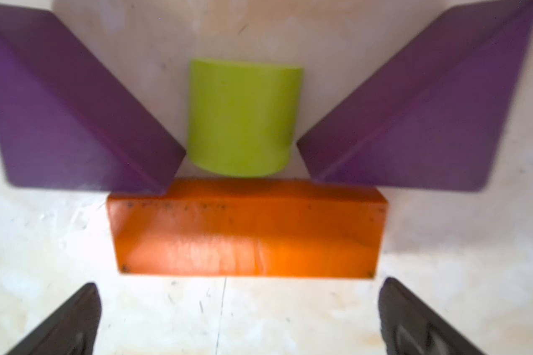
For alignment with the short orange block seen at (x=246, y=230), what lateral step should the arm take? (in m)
right 0.004 m
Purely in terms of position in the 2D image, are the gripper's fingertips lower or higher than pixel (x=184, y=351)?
higher
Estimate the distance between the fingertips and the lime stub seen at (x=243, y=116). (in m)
0.060 m
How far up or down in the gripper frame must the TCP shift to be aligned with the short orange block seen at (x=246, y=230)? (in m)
up 0.022 m
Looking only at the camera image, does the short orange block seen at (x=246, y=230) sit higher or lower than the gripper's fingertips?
higher
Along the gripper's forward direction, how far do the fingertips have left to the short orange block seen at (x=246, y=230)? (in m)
0.009 m
